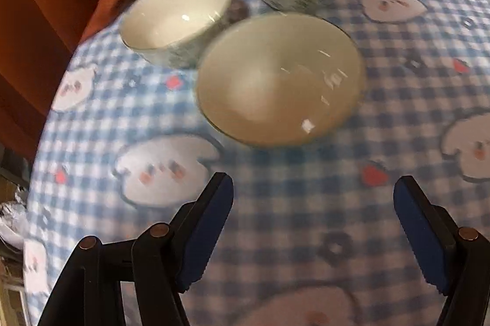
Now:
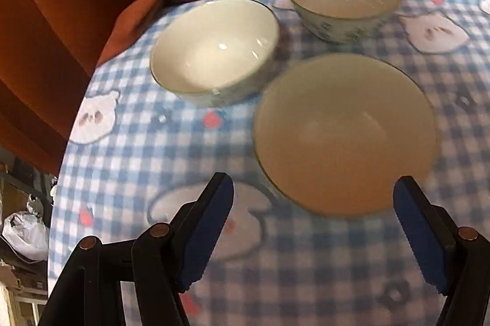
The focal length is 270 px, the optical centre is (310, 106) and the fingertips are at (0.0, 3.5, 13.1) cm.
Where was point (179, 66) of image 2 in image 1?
[147, 34]
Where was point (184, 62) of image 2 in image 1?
[152, 31]
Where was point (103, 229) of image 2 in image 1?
[74, 185]
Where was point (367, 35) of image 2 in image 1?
[316, 3]
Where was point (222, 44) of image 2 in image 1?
[186, 16]
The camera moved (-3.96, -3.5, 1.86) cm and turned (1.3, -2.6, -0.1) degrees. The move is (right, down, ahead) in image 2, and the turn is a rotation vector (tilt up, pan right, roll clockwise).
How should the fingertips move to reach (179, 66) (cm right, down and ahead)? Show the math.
Same point in image 1: (147, 34)
Lens distortion: too large to triangulate
Estimated depth ≈ 25.1 cm
Right of the camera ≈ -13.5 cm
Down from the camera ≈ -4.1 cm
From the fingertips = (right, down, depth) − fingertips = (-13.5, -4.1, 25.1) − (0.0, 3.5, 13.1) = (-13.5, -7.6, 12.0) cm
Would closing now pinch that exact spot? no
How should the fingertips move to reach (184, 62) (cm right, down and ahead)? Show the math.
Same point in image 1: (152, 31)
Lens distortion: too large to triangulate
Estimated depth ≈ 25.8 cm
Right of the camera ≈ -13.3 cm
Down from the camera ≈ -4.6 cm
From the fingertips = (right, down, depth) − fingertips = (-13.3, -4.6, 25.8) − (0.0, 3.5, 13.1) = (-13.3, -8.1, 12.7) cm
Would closing now pinch that exact spot? no
